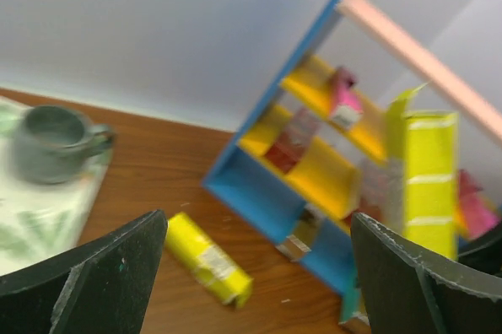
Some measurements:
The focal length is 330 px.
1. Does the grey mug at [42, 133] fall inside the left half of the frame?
yes
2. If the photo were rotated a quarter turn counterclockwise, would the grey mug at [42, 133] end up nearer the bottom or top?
bottom
